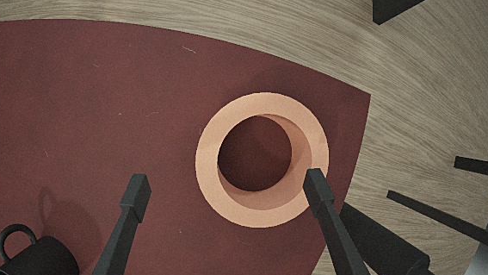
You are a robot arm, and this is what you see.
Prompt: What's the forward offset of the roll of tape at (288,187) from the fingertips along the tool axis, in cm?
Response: 4.1 cm

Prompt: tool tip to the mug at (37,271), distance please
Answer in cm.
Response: 24.7 cm

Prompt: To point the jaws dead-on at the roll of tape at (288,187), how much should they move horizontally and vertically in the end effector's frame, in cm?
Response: Right 5.8 cm / down 4.8 cm

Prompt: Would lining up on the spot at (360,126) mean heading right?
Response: Yes

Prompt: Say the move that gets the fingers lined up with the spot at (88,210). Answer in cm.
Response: Left 15.9 cm / down 9.5 cm

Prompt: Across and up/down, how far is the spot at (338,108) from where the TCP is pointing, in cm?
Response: Right 12.4 cm / up 0.5 cm

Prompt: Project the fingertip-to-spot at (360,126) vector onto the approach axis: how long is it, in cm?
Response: 9.3 cm

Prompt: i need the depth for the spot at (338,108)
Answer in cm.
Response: 20.7 cm

